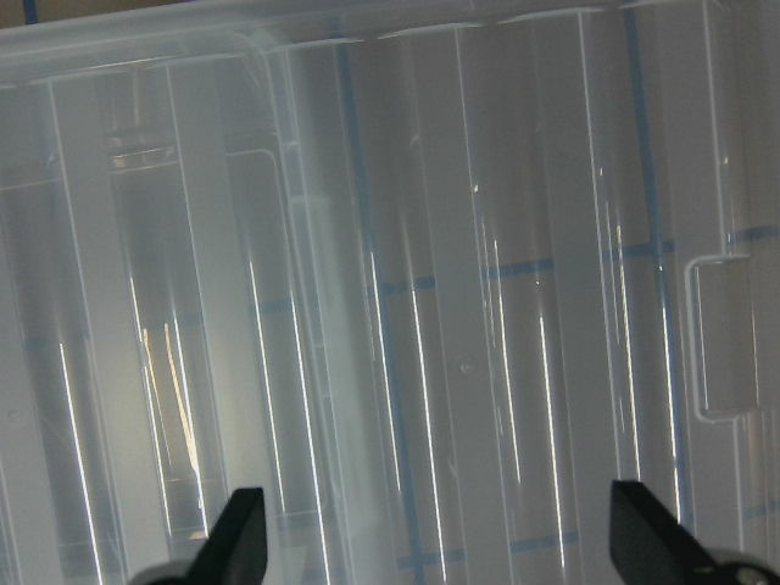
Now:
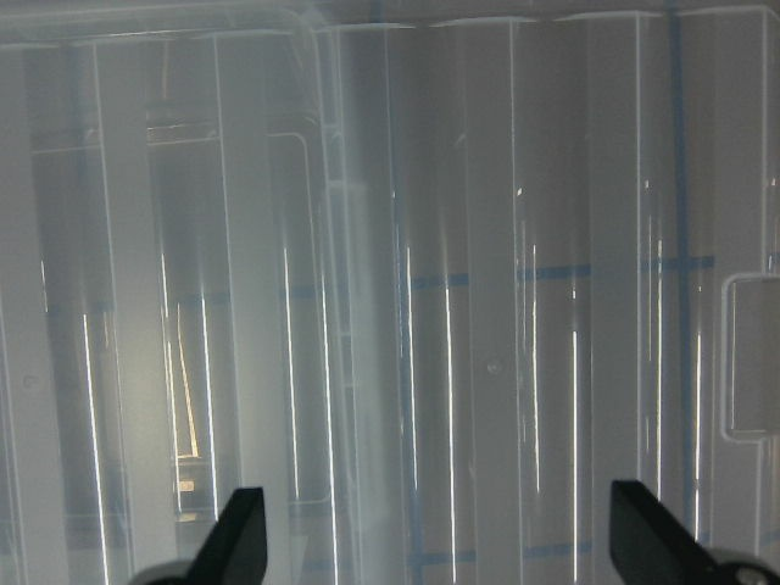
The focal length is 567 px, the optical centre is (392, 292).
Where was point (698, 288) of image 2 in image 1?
[661, 273]
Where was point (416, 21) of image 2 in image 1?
[362, 34]
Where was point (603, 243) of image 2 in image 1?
[564, 236]
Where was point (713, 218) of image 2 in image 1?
[669, 204]
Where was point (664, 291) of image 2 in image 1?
[628, 279]
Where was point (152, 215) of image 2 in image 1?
[120, 242]
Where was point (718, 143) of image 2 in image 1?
[668, 129]
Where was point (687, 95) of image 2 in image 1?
[634, 85]
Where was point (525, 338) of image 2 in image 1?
[495, 335]
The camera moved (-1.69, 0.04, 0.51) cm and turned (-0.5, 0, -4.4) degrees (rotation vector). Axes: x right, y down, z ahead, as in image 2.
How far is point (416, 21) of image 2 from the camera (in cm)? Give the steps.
In image 1: (362, 34)
Lens distortion: small
With the camera's turn undone = (362, 34) rotated by (0.5, 0, 4.4) degrees = (382, 26)
Parallax in x = 382 - 416 = -34 px
Pixels from centre = 382 - 392 = -10 px
Depth = (focal length × move right - pixels from centre × move ahead) / parallax = (567 × (-1.69) - (-10) × 0.51) / (-34) = (-958.23 - (-5.1)) / (-34) = -953.13 / (-34) = 28.0 cm
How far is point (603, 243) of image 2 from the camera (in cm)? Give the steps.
In image 1: (564, 236)
Lens distortion: small
With the camera's turn undone = (564, 236) rotated by (0.5, 0, 4.4) degrees = (568, 244)
Parallax in x = 568 - 603 = -35 px
Pixels from centre = 568 - 392 = 176 px
Depth = (focal length × move right - pixels from centre × move ahead) / parallax = (567 × (-1.69) - 176 × 0.51) / (-35) = (-958.23 - 89.76) / (-35) = -1047.99 / (-35) = 29.9 cm
